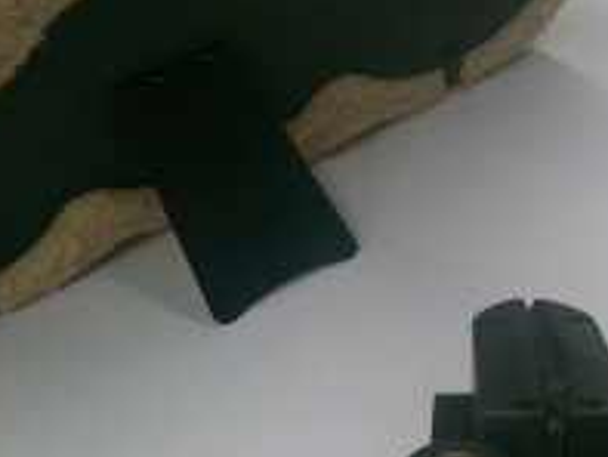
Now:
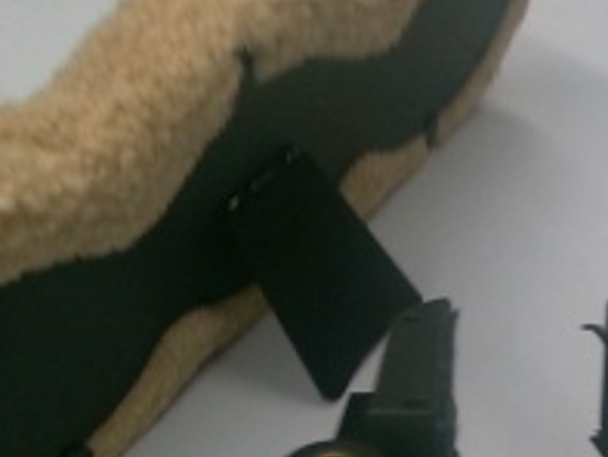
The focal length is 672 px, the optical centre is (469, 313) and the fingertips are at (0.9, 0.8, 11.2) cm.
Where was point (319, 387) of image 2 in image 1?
[212, 311]
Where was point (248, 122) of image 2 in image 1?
[132, 3]
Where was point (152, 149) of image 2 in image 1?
out of view
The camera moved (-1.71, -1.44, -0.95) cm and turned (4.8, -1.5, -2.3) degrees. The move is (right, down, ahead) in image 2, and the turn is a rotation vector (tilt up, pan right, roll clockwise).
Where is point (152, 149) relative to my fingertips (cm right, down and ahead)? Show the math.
Same point in image 1: out of view, so can't triangulate
Depth ≈ 13.7 cm
Right of the camera = (x - centre x) × depth / focal length = (152 - 469) × 13.7 / 672 = -6.5 cm
Down from the camera = (y - centre y) × depth / focal length = (149 - 313) × 13.7 / 672 = -3.3 cm
Offset = (right, down, depth) - fingertips = (-6.5, -3.3, 13.7) - (0.9, 0.8, 11.2) = (-7.4, -4.1, 2.5) cm
Between the fingers? no
